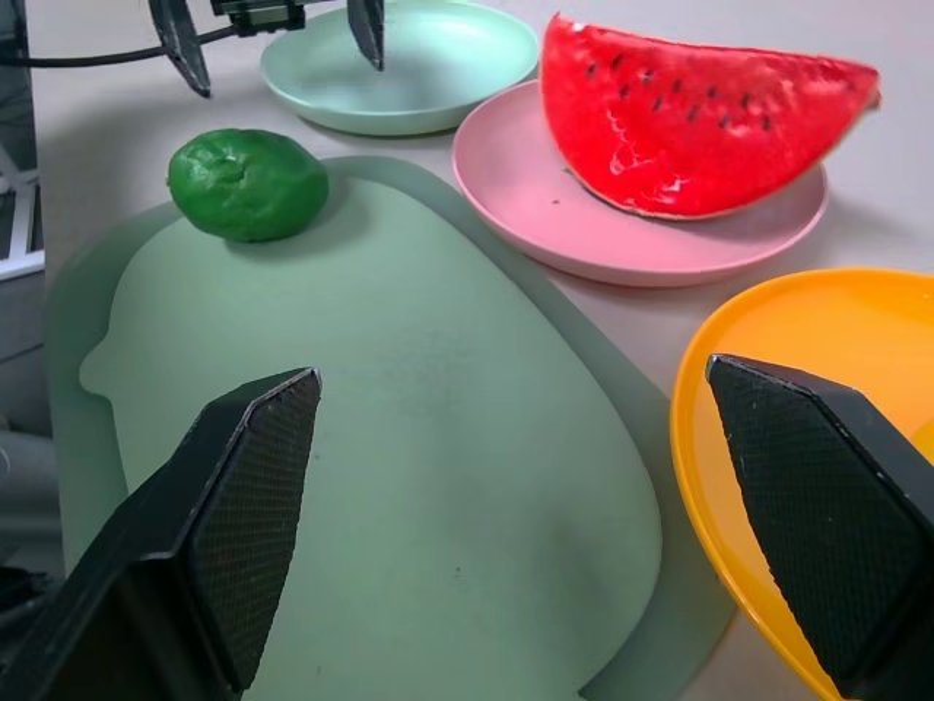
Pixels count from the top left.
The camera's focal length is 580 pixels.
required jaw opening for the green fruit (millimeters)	70
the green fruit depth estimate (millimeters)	256
